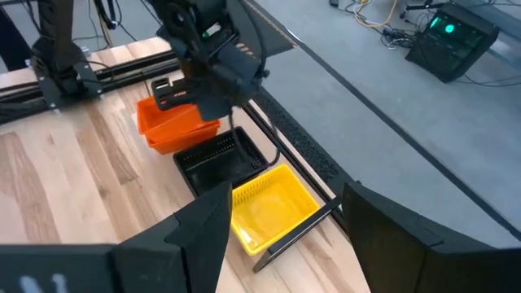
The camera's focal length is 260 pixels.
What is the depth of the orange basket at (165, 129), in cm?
55.8
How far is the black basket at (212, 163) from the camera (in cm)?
55.7
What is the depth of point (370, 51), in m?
2.667
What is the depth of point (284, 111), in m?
1.158
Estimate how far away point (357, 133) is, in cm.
197.7
